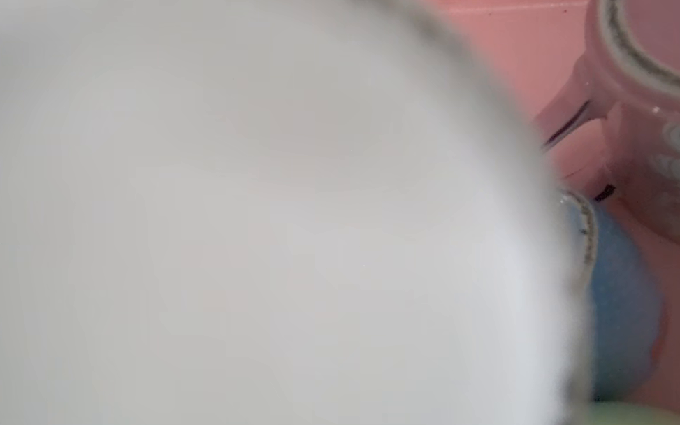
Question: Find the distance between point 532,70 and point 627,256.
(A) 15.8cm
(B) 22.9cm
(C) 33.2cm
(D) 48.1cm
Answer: A

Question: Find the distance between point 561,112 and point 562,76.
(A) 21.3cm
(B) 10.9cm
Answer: B

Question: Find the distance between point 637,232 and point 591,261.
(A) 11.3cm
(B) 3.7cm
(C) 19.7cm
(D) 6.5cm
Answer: A

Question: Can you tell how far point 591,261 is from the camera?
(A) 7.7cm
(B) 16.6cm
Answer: B

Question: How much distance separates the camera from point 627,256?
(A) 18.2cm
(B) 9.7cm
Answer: A

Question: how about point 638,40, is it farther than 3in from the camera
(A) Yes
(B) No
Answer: A

